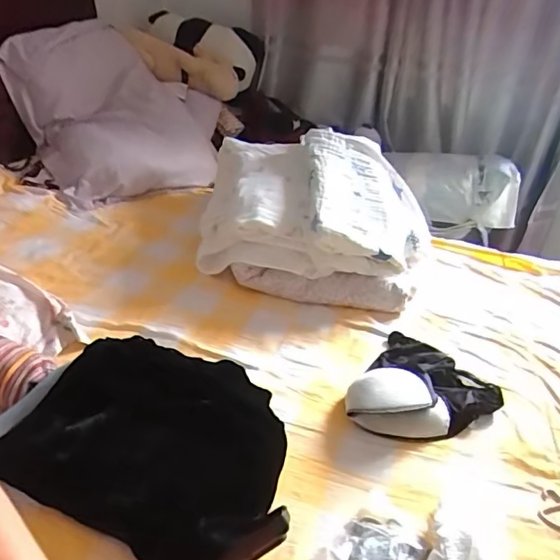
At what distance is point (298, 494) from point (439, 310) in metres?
0.537

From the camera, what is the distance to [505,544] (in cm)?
60.3

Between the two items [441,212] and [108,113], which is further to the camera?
[441,212]

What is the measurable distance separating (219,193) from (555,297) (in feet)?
2.516

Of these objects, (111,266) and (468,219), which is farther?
(468,219)

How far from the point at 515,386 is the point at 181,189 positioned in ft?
3.029

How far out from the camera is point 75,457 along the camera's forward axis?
57.1cm

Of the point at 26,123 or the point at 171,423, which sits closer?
the point at 171,423

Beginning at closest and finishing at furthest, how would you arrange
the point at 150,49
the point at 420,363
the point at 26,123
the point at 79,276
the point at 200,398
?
the point at 200,398
the point at 420,363
the point at 79,276
the point at 26,123
the point at 150,49

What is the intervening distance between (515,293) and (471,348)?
0.252m

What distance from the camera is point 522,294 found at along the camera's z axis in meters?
1.104

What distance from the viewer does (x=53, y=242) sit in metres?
1.055

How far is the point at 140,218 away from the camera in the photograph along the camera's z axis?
1.266m

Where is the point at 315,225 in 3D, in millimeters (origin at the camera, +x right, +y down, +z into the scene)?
(66, -101, 945)

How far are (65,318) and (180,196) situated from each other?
61.7 centimetres

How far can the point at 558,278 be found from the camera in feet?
3.871

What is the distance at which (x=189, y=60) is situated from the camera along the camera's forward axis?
5.320ft

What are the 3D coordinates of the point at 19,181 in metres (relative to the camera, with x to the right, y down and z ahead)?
(-0.621, -0.235, 1.221)

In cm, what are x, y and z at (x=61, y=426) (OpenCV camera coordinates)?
(-25.6, 17.2, 60.0)

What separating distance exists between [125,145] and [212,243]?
429 mm

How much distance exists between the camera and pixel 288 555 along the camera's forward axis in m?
0.566

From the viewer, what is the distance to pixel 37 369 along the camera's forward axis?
685mm

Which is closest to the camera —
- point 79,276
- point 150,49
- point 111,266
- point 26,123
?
point 79,276
